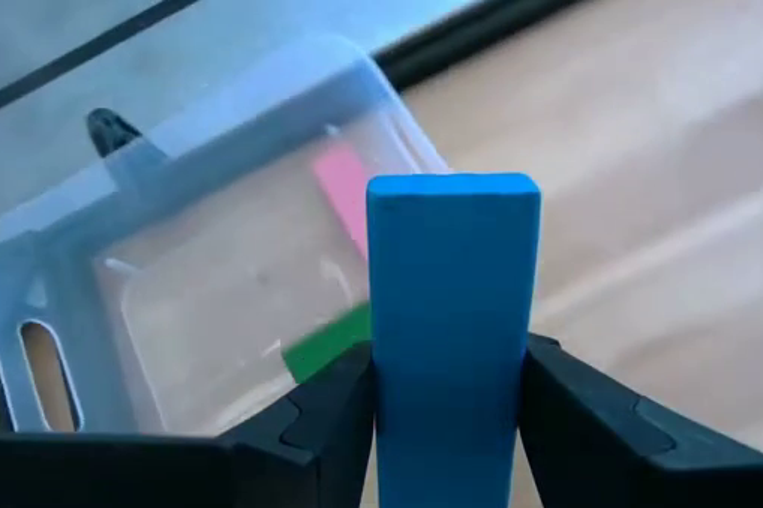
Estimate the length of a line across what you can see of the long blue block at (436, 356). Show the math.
True span ≈ 2.7 cm
Opposite edges: (374, 356), (522, 356)
Span in pixels = 522 - 374 = 148 px
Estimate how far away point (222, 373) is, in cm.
26.6
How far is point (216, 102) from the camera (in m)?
0.231
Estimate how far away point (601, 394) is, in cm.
7.3
